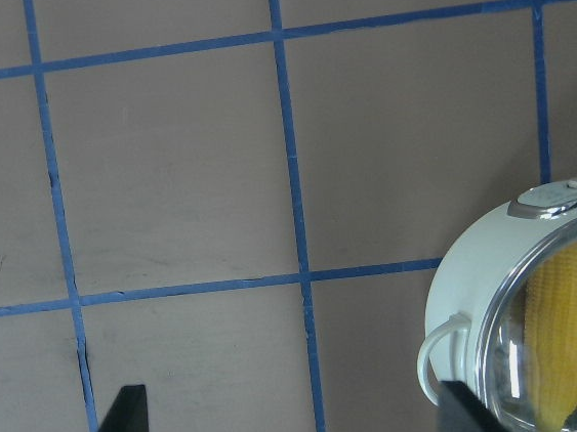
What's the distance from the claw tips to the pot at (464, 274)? 279mm
